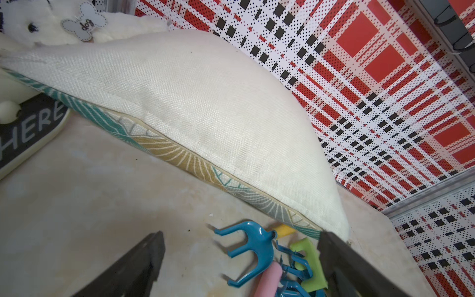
How much do the fingers need to go left or right to get in line with the cream pillow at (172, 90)? Report lengths in centimetres.

left 7.0

Along the tool's pointing axis, how far past the tip is the cream pillow? Report lengths in centimetres. Leave out the unit.

11.8

For pointing straight at the cream pillow, is the needed shift up or down in the camera frame?

up

For the fingers to point straight at the pink handle, how much horizontal and vertical travel is needed? Report lengths in centimetres.

right 4.1, down 17.2

